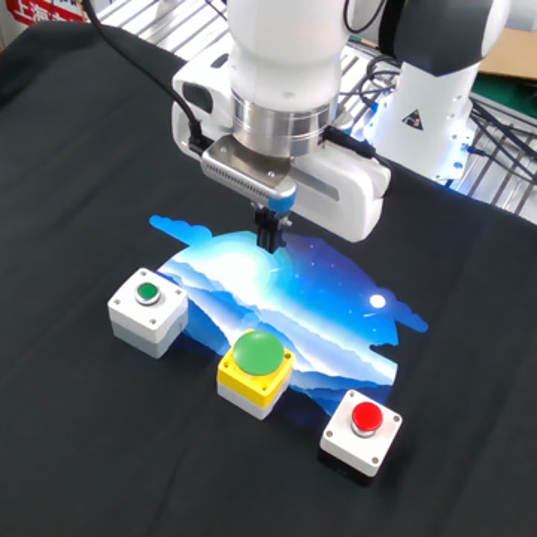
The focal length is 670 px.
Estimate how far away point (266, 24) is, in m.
0.433
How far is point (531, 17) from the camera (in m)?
0.852
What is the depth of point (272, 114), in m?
0.489
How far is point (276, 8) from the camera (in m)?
0.422
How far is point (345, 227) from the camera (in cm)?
56.9
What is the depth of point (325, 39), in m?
0.446
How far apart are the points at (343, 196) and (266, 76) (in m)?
0.120
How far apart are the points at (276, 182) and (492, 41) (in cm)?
20.6
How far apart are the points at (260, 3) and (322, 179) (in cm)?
15.8
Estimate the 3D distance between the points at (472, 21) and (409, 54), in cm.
5.4
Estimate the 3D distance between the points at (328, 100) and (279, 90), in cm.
4.3
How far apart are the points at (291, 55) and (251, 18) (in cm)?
3.5
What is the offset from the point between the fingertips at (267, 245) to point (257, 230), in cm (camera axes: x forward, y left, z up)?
-2.4, 0.9, 1.4
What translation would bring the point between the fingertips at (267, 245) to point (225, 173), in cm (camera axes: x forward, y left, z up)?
-7.5, 3.3, 6.2
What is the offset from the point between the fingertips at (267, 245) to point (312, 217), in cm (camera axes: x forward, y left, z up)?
-10.0, -4.5, 2.1
